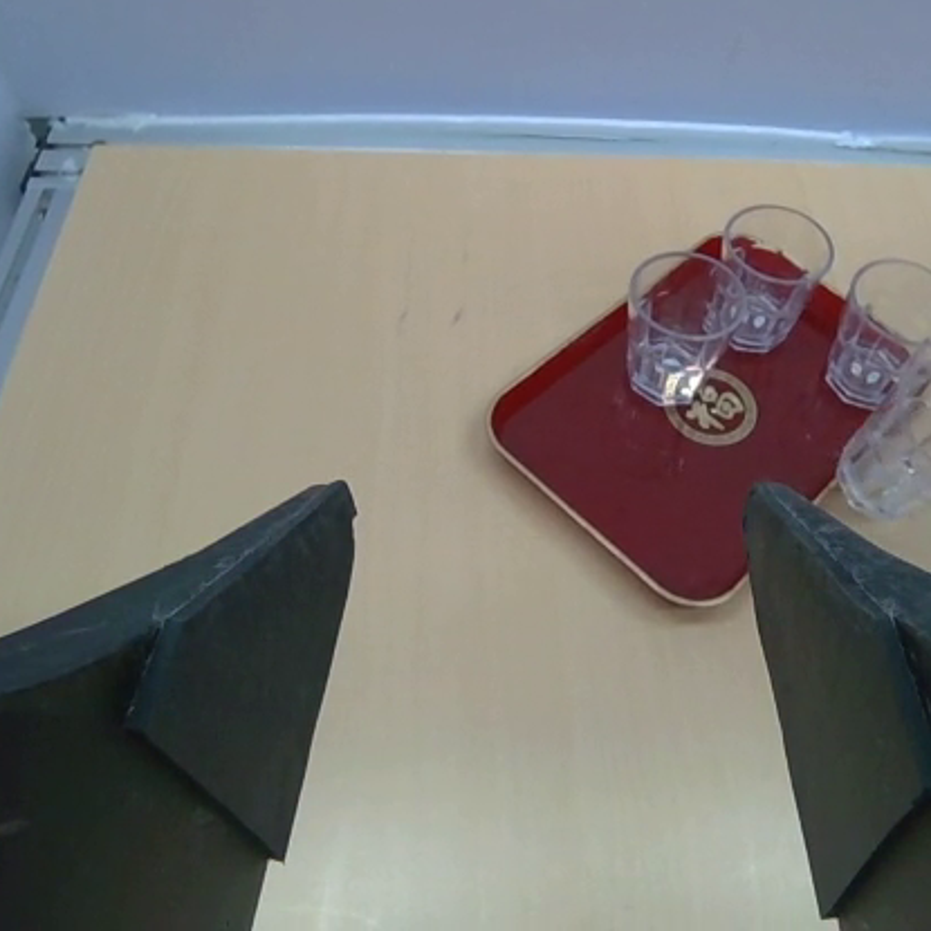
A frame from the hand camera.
Q: What's the approach-axis offset to the tray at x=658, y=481 from the fingertips?
a) 10.7 centimeters
b) 18.9 centimeters
A: b
Q: In this picture, the gold emblem is left of the gripper or right?
a) right
b) left
A: a
Q: Test item: indicate whether the tray is located left or right of the gripper.
a) right
b) left
A: a
Q: What is the remaining forward travel for the fingers to reach the gold emblem?
a) 60.9 centimeters
b) 97.8 centimeters
c) 23.6 centimeters
d) 37.9 centimeters
A: c
